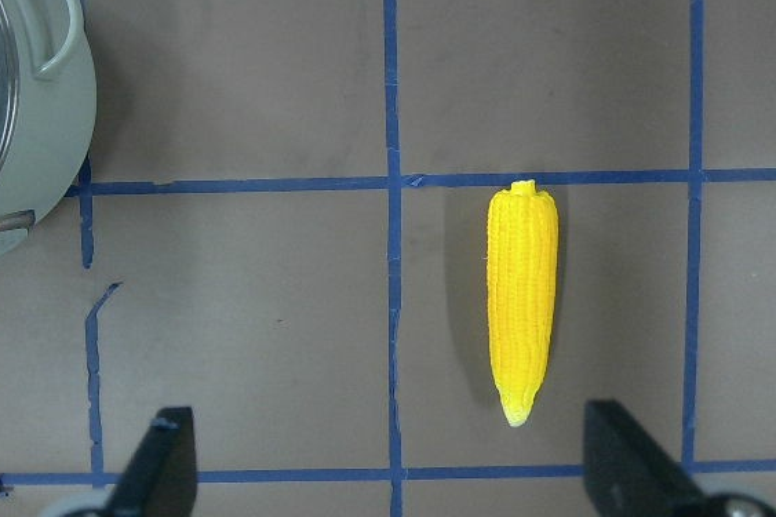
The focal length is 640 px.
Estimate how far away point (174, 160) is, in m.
0.501
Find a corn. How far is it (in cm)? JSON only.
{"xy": [523, 217], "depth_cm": 45.9}
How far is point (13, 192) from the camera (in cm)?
39.6
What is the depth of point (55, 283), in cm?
50.9
